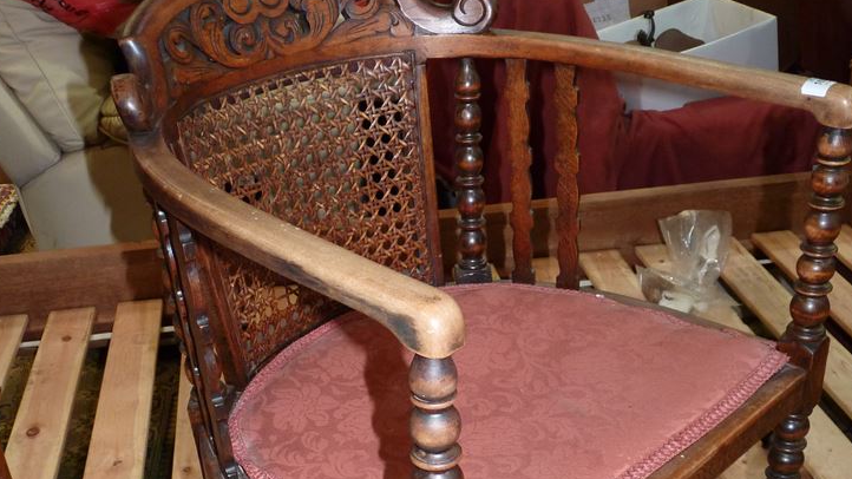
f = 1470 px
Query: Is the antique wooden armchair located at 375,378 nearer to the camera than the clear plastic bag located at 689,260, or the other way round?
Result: the antique wooden armchair
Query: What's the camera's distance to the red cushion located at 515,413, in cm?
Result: 134.2 centimetres
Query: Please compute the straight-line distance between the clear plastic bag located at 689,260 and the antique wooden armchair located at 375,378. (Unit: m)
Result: 0.816 metres
